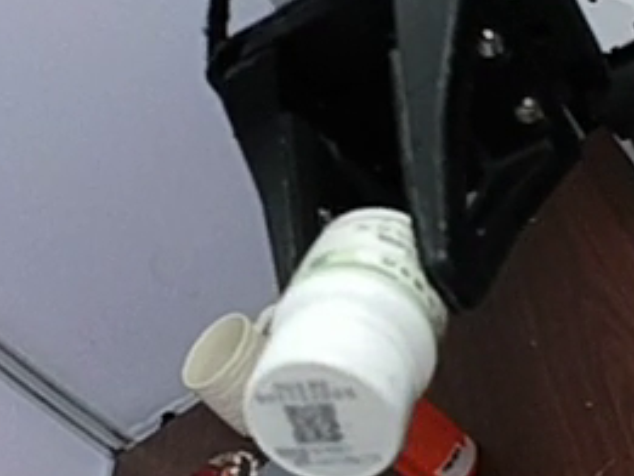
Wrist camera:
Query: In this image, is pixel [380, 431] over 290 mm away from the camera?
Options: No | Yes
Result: No
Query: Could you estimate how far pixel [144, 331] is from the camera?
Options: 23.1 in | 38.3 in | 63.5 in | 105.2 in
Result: 38.3 in
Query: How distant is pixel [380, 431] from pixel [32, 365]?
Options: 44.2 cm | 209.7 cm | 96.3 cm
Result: 96.3 cm
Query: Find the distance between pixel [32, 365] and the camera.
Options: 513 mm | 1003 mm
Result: 1003 mm
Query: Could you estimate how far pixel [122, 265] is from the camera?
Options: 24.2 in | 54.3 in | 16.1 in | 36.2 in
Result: 36.2 in
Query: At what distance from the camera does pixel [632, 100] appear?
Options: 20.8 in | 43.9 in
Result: 20.8 in
